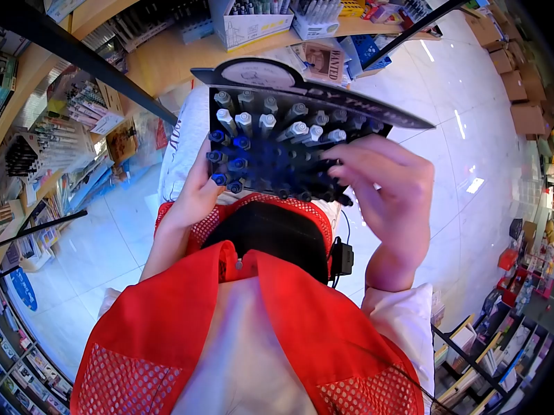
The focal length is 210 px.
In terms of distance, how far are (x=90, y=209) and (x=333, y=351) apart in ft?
4.185

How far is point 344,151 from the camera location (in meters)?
0.147

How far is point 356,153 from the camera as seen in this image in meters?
0.140

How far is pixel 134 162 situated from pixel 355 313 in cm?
98.9

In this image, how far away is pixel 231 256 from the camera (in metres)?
0.262

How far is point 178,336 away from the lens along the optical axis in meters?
0.149

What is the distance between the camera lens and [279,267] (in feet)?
0.820

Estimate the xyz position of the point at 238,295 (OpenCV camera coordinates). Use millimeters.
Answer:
(-41, 99, 222)

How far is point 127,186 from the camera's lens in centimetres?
84.3

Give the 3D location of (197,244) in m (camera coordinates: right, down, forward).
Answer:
(-0.139, 0.065, 0.353)

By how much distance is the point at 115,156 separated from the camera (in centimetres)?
75.7

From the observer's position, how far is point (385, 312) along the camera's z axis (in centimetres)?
22.9

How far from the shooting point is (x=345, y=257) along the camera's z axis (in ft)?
1.588

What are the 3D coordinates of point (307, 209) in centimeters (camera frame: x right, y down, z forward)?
(6.3, 0.4, 43.4)
